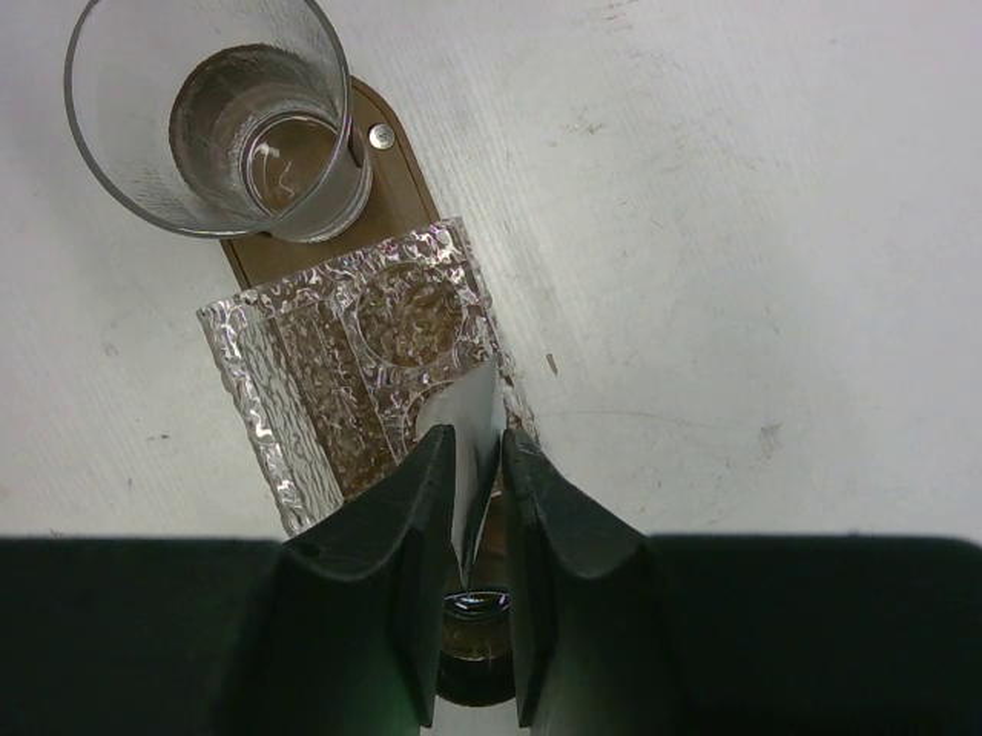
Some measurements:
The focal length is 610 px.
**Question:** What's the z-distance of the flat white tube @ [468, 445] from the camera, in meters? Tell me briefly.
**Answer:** The camera is 0.132 metres from the flat white tube @ [468, 445].

